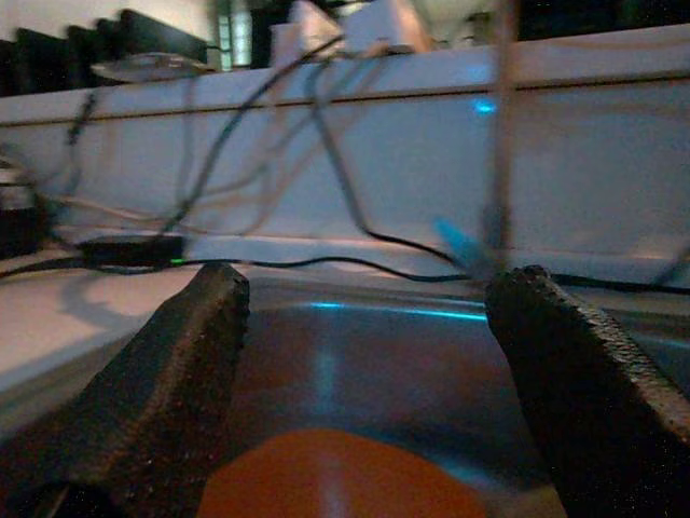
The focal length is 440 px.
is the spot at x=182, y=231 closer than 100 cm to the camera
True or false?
true
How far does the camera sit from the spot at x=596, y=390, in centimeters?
approx. 6.7 cm
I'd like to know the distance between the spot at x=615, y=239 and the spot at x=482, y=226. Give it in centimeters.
approx. 12.1 cm
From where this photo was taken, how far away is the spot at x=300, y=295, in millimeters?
approx. 420 mm
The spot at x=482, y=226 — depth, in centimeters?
approx. 40.2 cm
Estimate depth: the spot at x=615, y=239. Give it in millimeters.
approx. 396 mm
